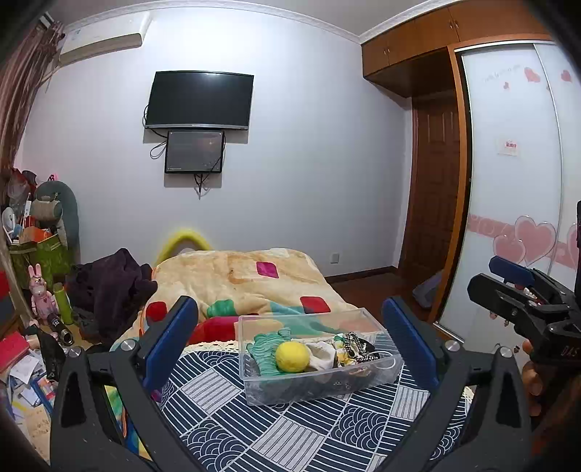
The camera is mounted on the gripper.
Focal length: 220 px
Between the round yellow felt ball at (291, 357) and the spot at pixel (186, 137), the distance is 144.1 centimeters.
From the lens, the spot at pixel (171, 292) is about 65.5 centimeters away.
Comparing the round yellow felt ball at (291, 357) with the spot at pixel (183, 292), the object at greater depth is the spot at pixel (183, 292).
The spot at pixel (470, 306) appears at a camera distance of 99.3 centimeters.
Of the spot at pixel (186, 137) and the spot at pixel (352, 59), nearest the camera position is the spot at pixel (186, 137).
From the spot at pixel (171, 292) to the spot at pixel (240, 247) it is 101.6 centimeters.
The spot at pixel (240, 247) appears at a camera distance of 166.6 centimeters.
The scene depth at the spot at pixel (445, 145) is 163.3 centimeters.
